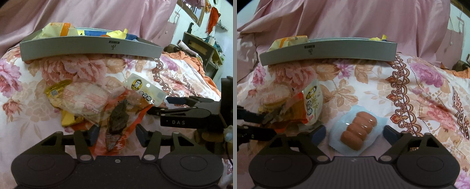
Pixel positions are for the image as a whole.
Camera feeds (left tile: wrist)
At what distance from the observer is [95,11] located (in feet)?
1.16

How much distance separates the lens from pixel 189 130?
21.0cm

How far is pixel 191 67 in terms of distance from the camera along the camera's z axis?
0.56 metres

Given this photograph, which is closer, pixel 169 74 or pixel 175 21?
pixel 169 74

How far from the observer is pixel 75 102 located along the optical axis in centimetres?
14.4

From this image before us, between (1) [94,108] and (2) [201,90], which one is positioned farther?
(2) [201,90]

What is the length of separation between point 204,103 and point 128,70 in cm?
20.5

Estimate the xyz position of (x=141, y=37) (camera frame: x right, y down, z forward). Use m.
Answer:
(0.154, -0.408, 0.613)

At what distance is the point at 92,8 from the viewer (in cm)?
33.8

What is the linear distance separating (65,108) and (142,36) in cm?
66.4

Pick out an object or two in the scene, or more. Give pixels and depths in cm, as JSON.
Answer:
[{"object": "dark cabinet", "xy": [201, 48], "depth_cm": 75.9}, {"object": "pale pink-printed packet", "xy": [86, 97], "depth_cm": 15.7}, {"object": "grey tray", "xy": [90, 48], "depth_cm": 18.5}, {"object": "orange cloth", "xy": [188, 58], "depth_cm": 66.3}]

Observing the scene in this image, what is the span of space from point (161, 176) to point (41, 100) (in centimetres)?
20.6

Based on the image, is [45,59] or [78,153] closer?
[78,153]

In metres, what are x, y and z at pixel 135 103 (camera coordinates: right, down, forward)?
(0.030, 0.005, 0.179)

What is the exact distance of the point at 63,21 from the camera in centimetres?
32.3

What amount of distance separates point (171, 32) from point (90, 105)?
1.05 m

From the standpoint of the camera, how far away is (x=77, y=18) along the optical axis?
0.34 meters

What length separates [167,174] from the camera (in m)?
0.04
